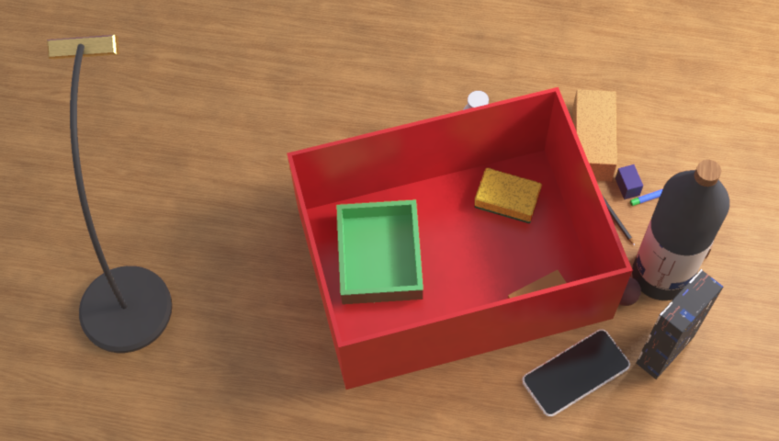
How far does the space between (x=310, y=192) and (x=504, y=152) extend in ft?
1.002

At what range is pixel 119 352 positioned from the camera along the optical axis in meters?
1.660

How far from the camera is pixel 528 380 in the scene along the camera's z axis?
162.7 cm

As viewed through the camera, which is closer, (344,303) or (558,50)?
(344,303)

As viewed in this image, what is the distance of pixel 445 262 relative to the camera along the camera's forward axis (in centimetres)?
171.9

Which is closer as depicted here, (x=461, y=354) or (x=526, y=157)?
(x=461, y=354)

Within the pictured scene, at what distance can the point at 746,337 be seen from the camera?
165.7 cm

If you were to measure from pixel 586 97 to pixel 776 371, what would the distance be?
0.494 metres

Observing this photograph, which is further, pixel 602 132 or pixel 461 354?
pixel 602 132

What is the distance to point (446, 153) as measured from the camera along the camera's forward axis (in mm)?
1729

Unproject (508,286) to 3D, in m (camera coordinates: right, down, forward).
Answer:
(0.175, 0.097, 1.699)

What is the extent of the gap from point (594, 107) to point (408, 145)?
1.021ft

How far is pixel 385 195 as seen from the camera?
5.813 feet

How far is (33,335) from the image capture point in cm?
168.3

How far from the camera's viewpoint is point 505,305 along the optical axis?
151.2cm

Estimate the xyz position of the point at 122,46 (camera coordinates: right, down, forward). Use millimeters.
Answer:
(-442, -288, 1913)

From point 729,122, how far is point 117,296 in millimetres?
976
